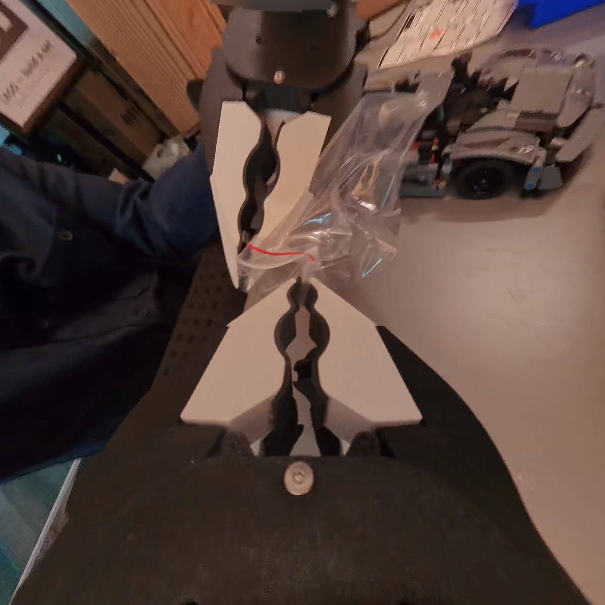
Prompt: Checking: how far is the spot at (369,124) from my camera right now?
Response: It's about 124 millimeters away.

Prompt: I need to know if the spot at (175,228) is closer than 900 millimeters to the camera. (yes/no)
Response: yes

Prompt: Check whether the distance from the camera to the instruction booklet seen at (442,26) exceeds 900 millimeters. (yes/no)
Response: no

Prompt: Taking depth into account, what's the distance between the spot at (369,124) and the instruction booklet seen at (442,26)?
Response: About 413 millimeters, straight-line.

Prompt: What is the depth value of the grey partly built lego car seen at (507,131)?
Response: Roughly 194 millimeters from the viewpoint.

